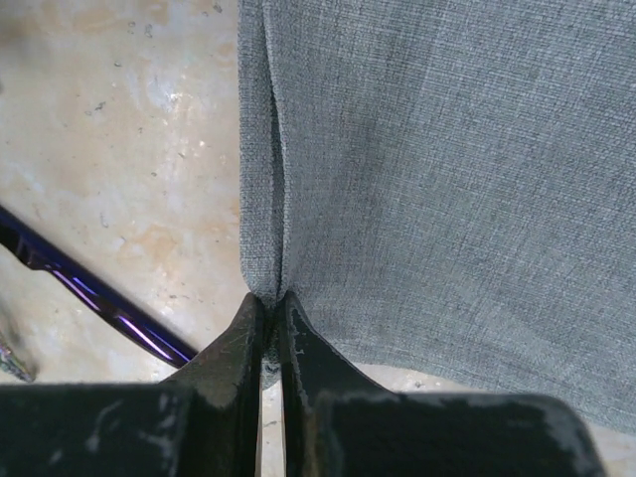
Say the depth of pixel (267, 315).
4.8 in.
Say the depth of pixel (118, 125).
6.5 in.
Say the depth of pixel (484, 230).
5.7 in.
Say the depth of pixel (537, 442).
1.3 in.
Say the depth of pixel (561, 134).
5.1 in.
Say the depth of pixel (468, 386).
6.9 in.
